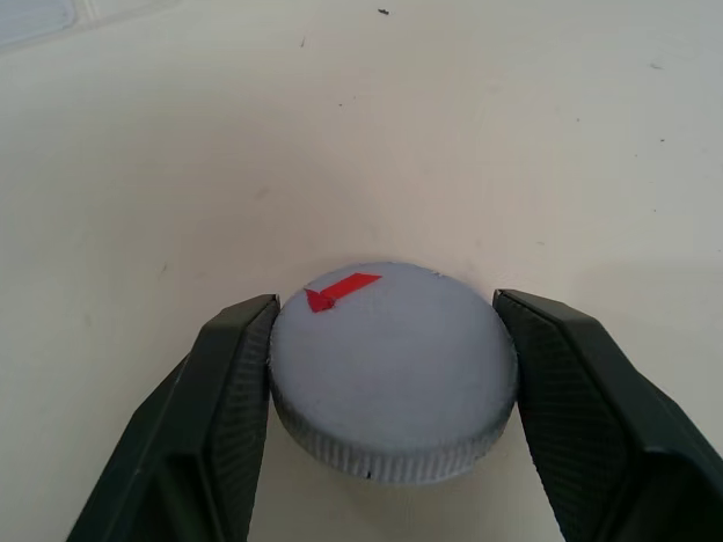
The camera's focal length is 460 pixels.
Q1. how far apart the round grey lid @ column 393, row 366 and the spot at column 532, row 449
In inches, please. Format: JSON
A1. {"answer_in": 1.1}

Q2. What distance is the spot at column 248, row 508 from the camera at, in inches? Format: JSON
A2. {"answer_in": 2.8}

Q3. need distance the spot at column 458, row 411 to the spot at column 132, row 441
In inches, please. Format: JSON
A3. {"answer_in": 2.0}

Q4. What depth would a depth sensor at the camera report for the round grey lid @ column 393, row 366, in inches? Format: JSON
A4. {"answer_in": 3.2}

